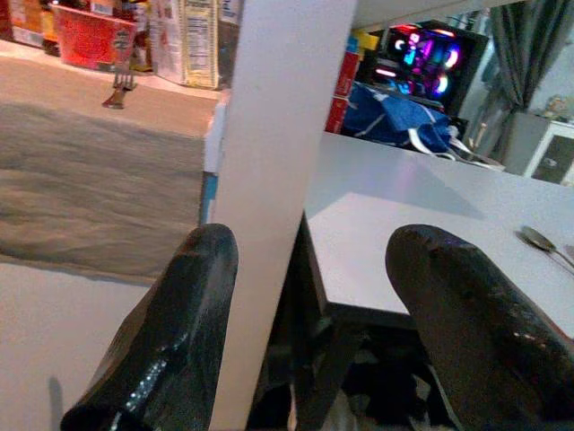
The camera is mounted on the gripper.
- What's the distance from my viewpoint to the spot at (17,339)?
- The spot at (17,339) sits about 47.8 cm away.
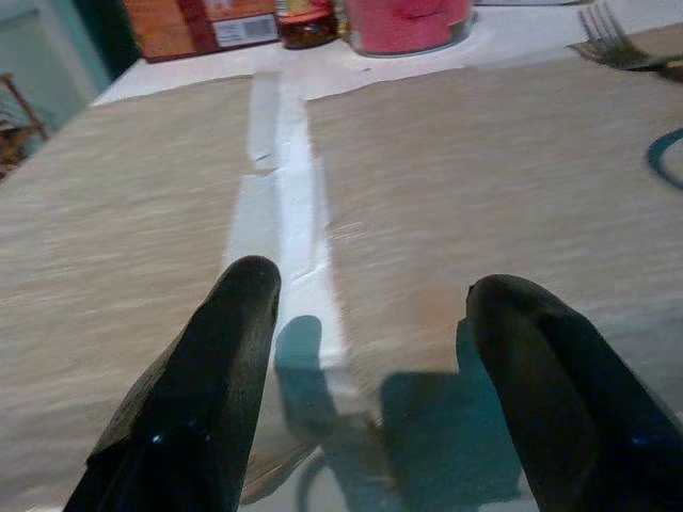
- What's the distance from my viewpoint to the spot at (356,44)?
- The spot at (356,44) sits about 37.9 cm away.
